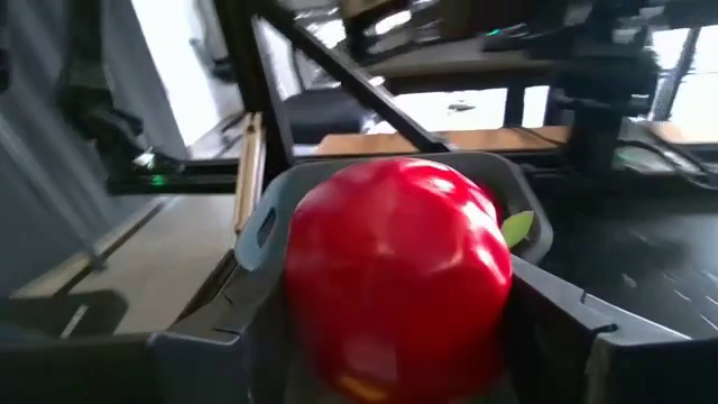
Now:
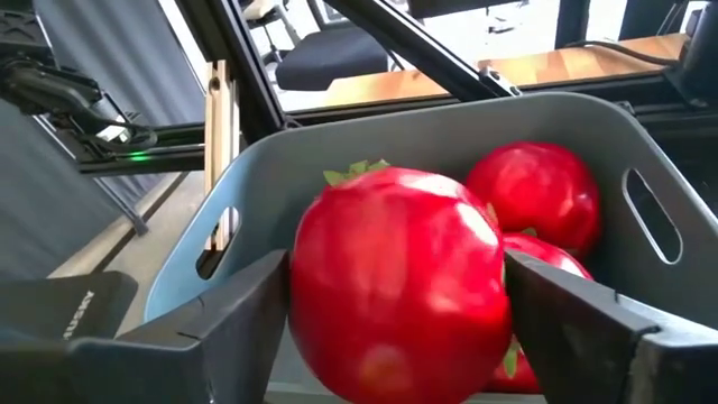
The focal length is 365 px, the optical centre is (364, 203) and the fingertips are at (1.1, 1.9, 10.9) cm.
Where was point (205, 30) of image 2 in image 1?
[250, 91]
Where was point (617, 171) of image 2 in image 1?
[507, 197]
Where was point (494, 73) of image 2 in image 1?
[444, 139]
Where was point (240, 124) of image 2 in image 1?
[262, 160]
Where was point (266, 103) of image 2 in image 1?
[283, 147]
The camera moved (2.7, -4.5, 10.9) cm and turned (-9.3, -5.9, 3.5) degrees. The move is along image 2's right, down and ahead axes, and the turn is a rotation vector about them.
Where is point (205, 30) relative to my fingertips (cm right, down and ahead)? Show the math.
In image 1: (250, 91)
Lens distortion: small
With the camera's turn undone = (250, 91) rotated by (9.3, 5.9, -3.5) degrees = (276, 33)
Disparity in x = 276 - 205 = 71 px
Pixels from centre = 276 - 364 = -88 px
Depth = (focal length · move right - pixels from centre · move ahead) / disparity = (365 · 2.7 - (-88) · 10.9) / 71 = (985.5 - (-959.2)) / 71 = 1944.7 / 71 = 27.4 cm
Right of the camera = (x - centre x) · depth / focal length = (205 - 364) · 27.4 / 365 = -11.9 cm
Down from the camera = (y - centre y) · depth / focal length = (30 - 203) · 27.4 / 365 = -13.0 cm
From the fingertips = (right, down, depth) - fingertips = (-11.9, -13.0, 27.4) - (1.1, 1.9, 10.9) = (-13.0, -14.9, 16.5) cm
Would the fingertips close on that exact spot? no
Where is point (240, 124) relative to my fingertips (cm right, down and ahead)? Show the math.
In image 1: (262, 160)
Lens distortion: small
With the camera's turn undone = (262, 160) rotated by (9.3, 5.9, -3.5) degrees = (295, 105)
Disparity in x = 295 - 240 = 55 px
Pixels from centre = 295 - 364 = -69 px
Depth = (focal length · move right - pixels from centre · move ahead) / disparity = (365 · 2.7 - (-69) · 10.9) / 55 = (985.5 - (-752.1)) / 55 = 1737.6 / 55 = 31.6 cm
Right of the camera = (x - centre x) · depth / focal length = (240 - 364) · 31.6 / 365 = -10.7 cm
Down from the camera = (y - centre y) · depth / focal length = (124 - 203) · 31.6 / 365 = -6.8 cm
From the fingertips = (right, down, depth) - fingertips = (-10.7, -6.8, 31.6) - (1.1, 1.9, 10.9) = (-11.8, -8.7, 20.7) cm
Would the fingertips close on that exact spot? no
